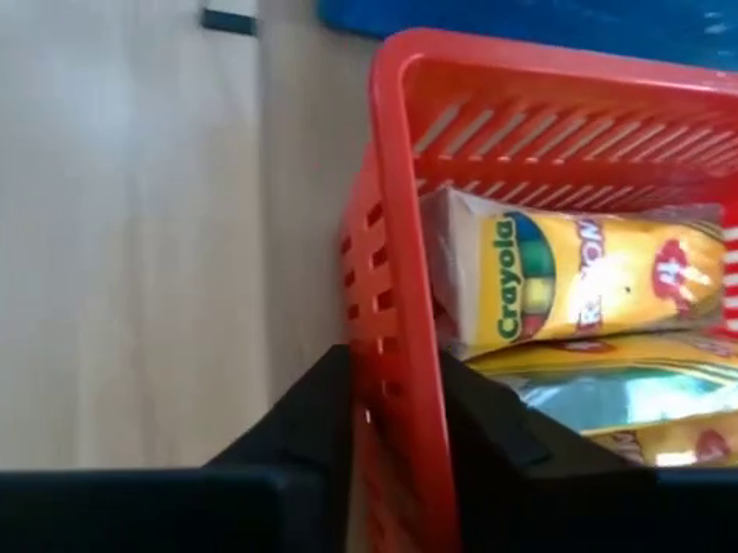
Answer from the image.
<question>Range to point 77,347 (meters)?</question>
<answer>Looks like 0.218 metres.</answer>
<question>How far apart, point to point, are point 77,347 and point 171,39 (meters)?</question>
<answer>My estimate is 0.166 metres.</answer>
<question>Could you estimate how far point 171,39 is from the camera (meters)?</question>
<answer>Roughly 0.259 metres from the viewpoint.</answer>
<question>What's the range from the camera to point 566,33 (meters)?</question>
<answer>Roughly 0.289 metres.</answer>
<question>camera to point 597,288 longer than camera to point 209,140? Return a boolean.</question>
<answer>False</answer>
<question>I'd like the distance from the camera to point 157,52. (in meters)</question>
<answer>That's 0.254 metres.</answer>
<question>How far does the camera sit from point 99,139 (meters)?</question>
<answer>Its depth is about 0.236 metres.</answer>
